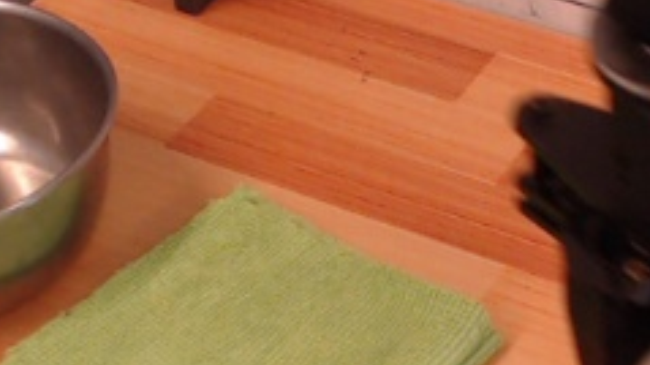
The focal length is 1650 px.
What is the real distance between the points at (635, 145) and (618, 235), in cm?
3.7
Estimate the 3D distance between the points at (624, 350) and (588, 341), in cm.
0.9
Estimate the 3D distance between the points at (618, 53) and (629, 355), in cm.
9.3
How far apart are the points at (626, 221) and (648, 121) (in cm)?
2.9
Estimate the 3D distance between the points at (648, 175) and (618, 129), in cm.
1.0
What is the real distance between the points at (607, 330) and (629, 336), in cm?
0.9
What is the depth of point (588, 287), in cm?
34.8
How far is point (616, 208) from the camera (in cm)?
33.0
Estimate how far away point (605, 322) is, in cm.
35.4
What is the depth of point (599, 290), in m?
0.346
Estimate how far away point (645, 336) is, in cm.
36.7
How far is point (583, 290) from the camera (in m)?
0.351
